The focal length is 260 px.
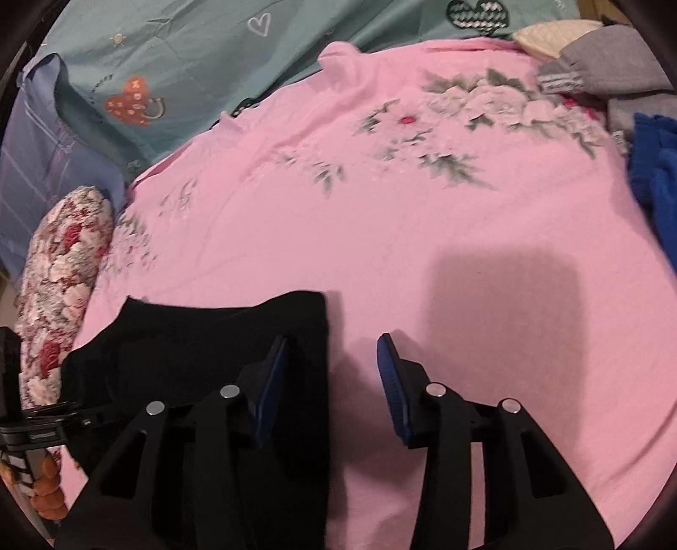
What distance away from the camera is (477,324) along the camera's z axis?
0.12 m

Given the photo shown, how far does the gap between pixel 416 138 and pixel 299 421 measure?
23.9 cm

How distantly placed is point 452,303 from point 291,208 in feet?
0.52

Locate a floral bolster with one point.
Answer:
(64,288)

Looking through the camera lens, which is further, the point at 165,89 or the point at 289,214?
the point at 165,89

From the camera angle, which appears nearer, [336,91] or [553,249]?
[553,249]

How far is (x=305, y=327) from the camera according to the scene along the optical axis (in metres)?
0.14

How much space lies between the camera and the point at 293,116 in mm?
284

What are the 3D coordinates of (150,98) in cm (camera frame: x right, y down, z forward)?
(-39.6, -38.0, 35.1)

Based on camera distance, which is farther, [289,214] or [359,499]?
[289,214]

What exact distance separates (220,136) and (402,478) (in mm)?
514

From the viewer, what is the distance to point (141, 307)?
0.741 ft

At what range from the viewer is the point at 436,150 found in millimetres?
193

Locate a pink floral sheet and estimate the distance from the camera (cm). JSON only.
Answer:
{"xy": [423, 254], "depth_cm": 15.2}

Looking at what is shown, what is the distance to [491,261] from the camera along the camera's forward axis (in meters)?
0.13

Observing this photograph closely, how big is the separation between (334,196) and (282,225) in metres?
0.05

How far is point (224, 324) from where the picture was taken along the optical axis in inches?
6.55

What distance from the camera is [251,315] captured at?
0.527 feet

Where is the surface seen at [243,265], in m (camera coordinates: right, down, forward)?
(-0.079, -0.009, 0.212)
